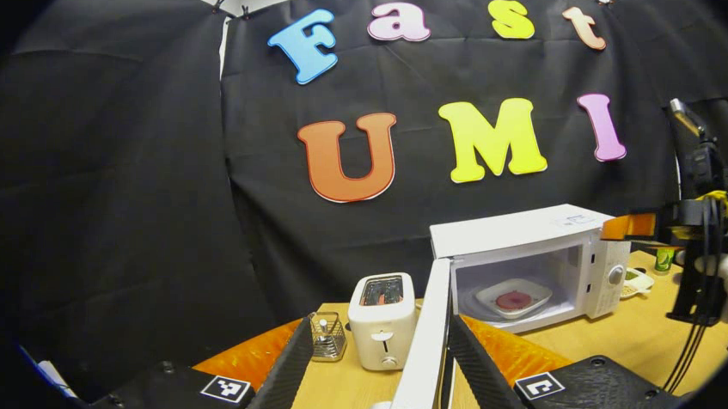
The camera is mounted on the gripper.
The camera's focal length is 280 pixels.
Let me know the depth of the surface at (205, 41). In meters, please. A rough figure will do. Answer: 0.70 meters.
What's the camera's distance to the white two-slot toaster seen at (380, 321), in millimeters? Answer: 399 millimeters.
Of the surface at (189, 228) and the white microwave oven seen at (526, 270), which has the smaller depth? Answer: The white microwave oven seen at (526, 270).
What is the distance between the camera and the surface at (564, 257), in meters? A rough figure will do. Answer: 0.45 meters.
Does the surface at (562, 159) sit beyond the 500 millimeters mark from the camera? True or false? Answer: True.
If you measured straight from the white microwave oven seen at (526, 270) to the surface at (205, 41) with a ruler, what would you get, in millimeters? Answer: 1299 millimeters.
